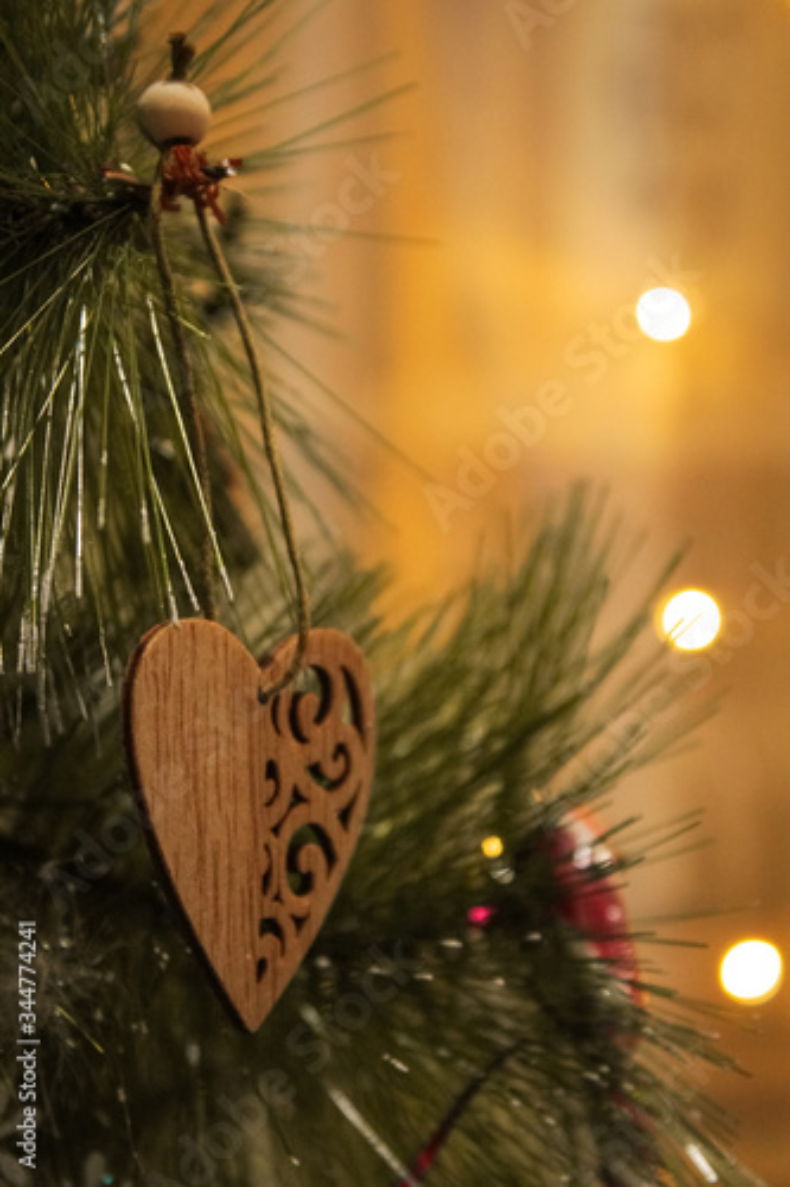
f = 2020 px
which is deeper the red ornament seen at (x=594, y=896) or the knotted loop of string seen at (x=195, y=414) Probably the red ornament.
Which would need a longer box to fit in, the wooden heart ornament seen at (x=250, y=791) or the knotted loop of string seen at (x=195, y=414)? I think the knotted loop of string.
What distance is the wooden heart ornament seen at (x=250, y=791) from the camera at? It's 36.8 cm away.
